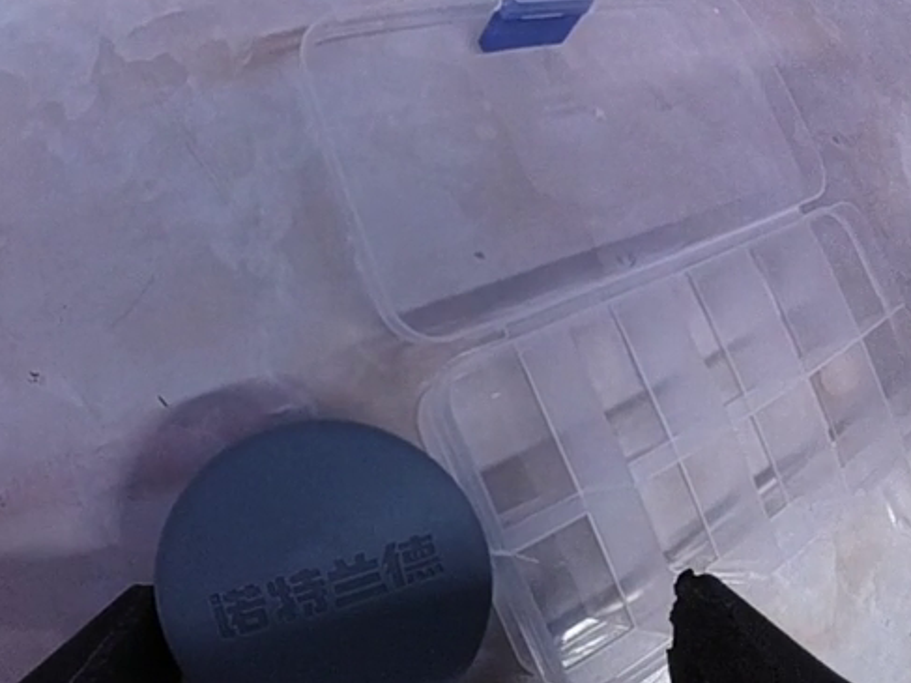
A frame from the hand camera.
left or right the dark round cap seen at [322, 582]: left
